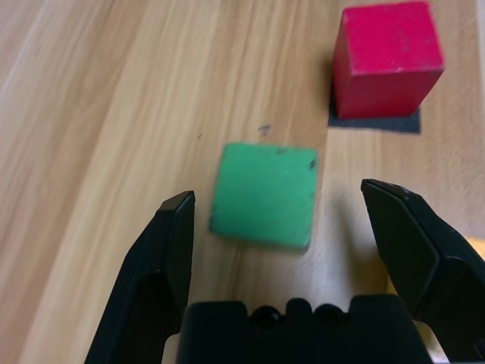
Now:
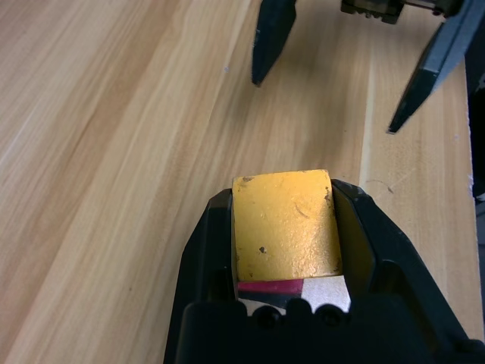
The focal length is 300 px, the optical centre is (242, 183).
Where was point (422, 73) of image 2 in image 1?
out of view
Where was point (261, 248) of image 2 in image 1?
moved
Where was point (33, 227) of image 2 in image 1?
[84, 95]
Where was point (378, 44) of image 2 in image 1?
out of view
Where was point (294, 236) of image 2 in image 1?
moved
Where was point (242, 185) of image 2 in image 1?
moved
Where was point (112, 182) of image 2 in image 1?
[167, 37]
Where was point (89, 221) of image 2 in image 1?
[146, 80]
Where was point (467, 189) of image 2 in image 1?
out of view
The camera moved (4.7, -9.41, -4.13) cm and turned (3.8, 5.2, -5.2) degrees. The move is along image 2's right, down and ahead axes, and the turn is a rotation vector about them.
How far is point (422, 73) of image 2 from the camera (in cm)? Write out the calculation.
Match in image 1: out of view, so can't triangulate
Estimated depth ≈ 14.7 cm
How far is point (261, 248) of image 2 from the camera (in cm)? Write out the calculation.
Match in image 1: it moved, so can't triangulate
Estimated depth ≈ 11.5 cm
